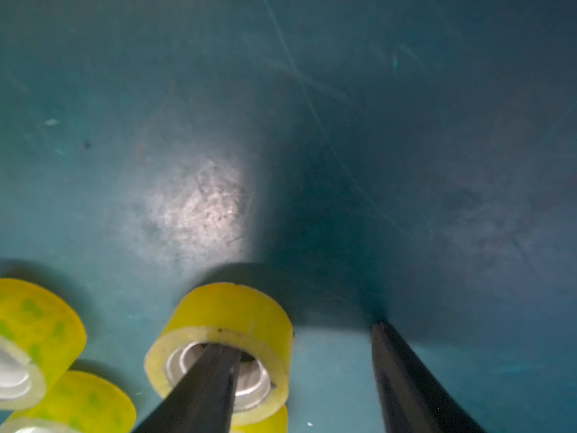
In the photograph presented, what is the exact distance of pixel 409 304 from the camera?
8.8 cm

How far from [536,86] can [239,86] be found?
76mm

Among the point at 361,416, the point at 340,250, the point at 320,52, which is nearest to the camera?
the point at 320,52

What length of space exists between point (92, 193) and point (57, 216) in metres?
0.017

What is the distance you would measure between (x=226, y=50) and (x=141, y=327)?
0.333 feet

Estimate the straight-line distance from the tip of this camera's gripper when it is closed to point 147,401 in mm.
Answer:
84

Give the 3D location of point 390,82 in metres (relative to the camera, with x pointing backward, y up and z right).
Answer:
(-0.061, 0.032, 0.027)

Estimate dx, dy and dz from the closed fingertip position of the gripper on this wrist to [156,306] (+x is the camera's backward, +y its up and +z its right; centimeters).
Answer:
(-0.1, 1.6, -5.5)

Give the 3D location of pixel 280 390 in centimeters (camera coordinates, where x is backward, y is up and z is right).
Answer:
(-8.6, -5.6, -0.3)

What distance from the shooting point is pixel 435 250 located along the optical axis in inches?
3.10

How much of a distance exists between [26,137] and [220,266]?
0.068 metres

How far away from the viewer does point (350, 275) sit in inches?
3.35

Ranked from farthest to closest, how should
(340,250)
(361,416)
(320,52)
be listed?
(361,416), (340,250), (320,52)

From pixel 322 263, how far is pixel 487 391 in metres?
0.094

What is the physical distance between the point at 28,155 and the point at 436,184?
0.408 feet

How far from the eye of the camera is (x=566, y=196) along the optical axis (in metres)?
0.069

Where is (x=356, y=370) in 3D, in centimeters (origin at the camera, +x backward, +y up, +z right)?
(-10.4, -6.1, 2.9)

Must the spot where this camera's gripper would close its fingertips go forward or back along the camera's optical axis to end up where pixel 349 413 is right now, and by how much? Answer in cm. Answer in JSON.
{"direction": "forward", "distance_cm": 1.9}

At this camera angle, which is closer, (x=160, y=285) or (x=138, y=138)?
(x=138, y=138)

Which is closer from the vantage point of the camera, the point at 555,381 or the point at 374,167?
the point at 374,167

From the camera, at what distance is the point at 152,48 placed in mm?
62

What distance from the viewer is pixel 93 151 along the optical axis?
2.93 inches

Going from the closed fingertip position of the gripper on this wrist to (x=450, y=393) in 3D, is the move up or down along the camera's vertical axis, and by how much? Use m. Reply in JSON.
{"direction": "down", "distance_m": 0.024}

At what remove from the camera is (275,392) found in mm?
86

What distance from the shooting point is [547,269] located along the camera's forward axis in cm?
7.8

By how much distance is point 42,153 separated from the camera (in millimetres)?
76

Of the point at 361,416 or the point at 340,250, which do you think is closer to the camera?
the point at 340,250
